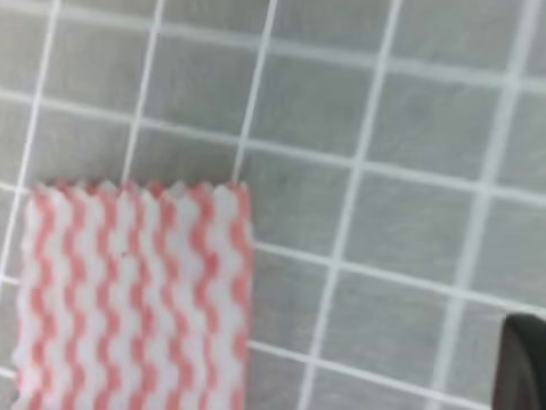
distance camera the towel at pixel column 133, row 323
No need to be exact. 11 in.
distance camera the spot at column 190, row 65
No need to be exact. 11 in.
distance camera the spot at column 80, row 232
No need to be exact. 12 in.
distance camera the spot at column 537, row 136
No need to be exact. 10 in.
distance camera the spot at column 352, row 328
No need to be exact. 11 in.
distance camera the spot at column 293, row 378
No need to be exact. 11 in.
